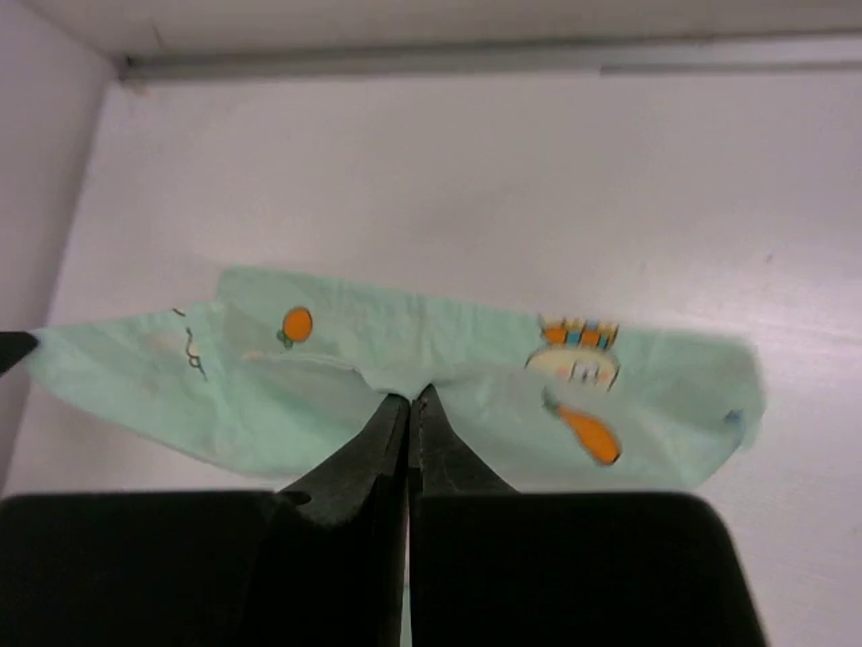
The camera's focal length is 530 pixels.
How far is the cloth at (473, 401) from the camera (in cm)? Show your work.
Real span ≈ 51.3 cm
Edge pixels: (41, 340), (750, 441)
Span in the image = √((750 − 41)² + (441 − 340)²) = 716 px
Distance = focal length × real span / span in the image = 530 × 51.3 / 716 = 38.0 cm
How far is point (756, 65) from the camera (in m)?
0.412
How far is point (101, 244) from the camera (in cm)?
63.1
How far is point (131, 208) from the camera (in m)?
0.623
